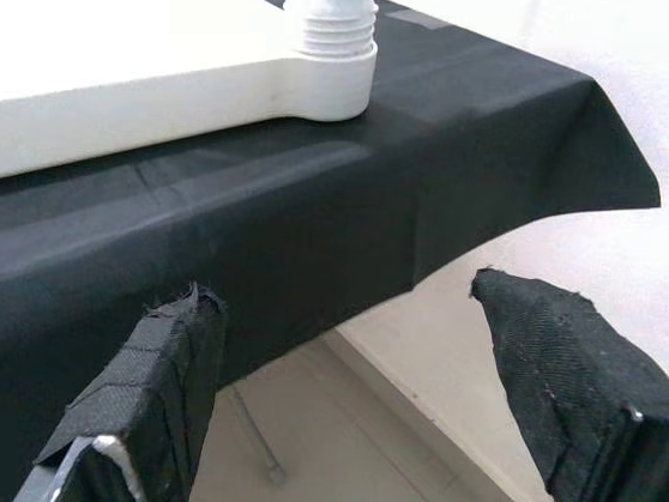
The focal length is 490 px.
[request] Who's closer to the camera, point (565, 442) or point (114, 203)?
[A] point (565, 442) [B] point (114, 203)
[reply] [A]
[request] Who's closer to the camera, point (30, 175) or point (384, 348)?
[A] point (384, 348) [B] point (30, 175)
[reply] [B]
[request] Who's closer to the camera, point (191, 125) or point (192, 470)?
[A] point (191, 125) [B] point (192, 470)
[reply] [B]
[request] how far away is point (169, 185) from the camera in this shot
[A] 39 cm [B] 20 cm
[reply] [B]
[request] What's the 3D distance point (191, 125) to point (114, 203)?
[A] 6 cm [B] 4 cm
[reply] [A]
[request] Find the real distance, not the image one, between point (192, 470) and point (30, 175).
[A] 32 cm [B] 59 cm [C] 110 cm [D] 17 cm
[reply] [D]
